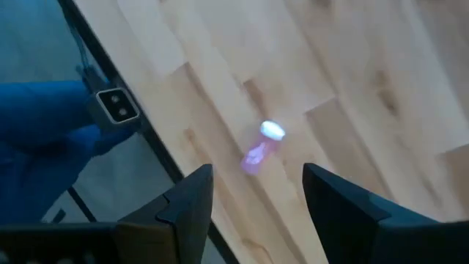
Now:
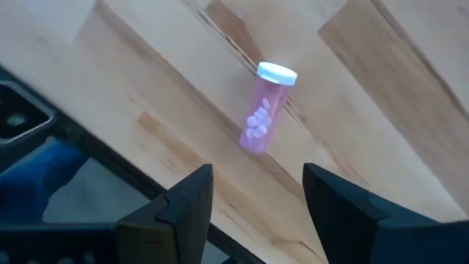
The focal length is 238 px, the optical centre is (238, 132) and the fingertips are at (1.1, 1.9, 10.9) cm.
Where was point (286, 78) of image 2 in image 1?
[276, 135]
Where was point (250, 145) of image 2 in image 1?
[247, 168]
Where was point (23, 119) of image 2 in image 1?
[125, 113]
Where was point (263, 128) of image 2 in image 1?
[257, 159]
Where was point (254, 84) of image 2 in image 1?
[259, 132]
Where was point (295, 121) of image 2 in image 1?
[278, 161]
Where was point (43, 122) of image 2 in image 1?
[133, 117]
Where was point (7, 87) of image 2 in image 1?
[122, 91]
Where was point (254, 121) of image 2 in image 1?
[253, 154]
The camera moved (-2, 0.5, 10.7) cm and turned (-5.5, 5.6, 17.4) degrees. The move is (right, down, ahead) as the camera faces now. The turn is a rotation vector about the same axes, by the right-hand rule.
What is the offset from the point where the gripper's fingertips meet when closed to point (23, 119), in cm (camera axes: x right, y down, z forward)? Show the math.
In image 1: (125, 113)
Lens distortion: small
Corrected for the turn = (125, 113) rotated by (5.5, -5.6, -17.4) degrees = (90, 129)
Shift in x = 90 - 23 = 67 px
Pixels from centre = 90 - 238 = -148 px
Depth = (focal length · move right - pixels from centre · move ahead) / shift = (238 · (-2) - (-148) · 10.7) / 67 = (-476 - (-1583.6)) / 67 = 1107.6 / 67 = 16.5 cm
Right of the camera ≈ -15.2 cm
Down from the camera ≈ -0.9 cm
Offset = (right, down, depth) - fingertips = (-15.2, -0.9, 16.5) - (1.1, 1.9, 10.9) = (-16.3, -2.8, 5.6) cm
Between the fingers? no
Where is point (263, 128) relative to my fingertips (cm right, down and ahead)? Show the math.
In image 1: (257, 159)
Lens distortion: small
Corrected for the turn = (257, 159) rotated by (5.5, -5.6, -17.4) degrees = (238, 133)
Shift in x = 238 - 263 = -25 px
Pixels from centre = 238 - 238 = 0 px
Depth = (focal length · move right - pixels from centre · move ahead) / shift = (238 · (-2) - 0 · 10.7) / (-25) = (-476 - 0) / (-25) = -476 / (-25) = 19.0 cm
Right of the camera = (x - centre x) · depth / focal length = (263 - 238) · 19.0 / 238 = 2.0 cm
Down from the camera = (y - centre y) · depth / focal length = (128 - 132) · 19.0 / 238 = -0.3 cm
Offset = (right, down, depth) - fingertips = (2.0, -0.3, 19.0) - (1.1, 1.9, 10.9) = (0.9, -2.2, 8.1) cm
Between the fingers? no
